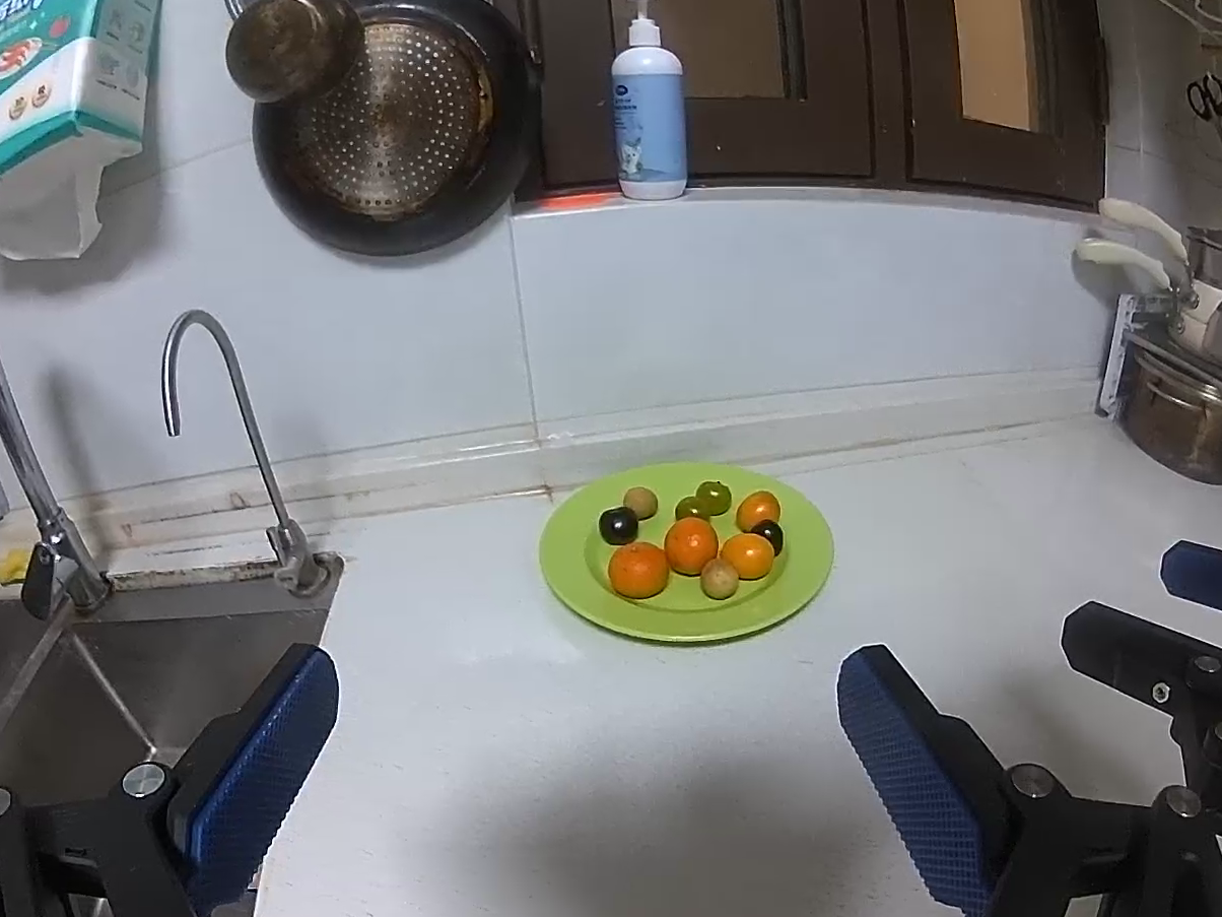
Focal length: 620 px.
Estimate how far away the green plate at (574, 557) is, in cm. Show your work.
Real span ≈ 21.6 cm
Edge pixels: (539, 552), (832, 552)
Span in the image = 832 - 539 = 293 px
Depth = focal length * real span / span in the image = 620 * 21.6 / 293 = 45.7 cm
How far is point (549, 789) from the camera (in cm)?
30.2
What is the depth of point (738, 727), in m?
0.326
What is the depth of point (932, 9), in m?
0.441
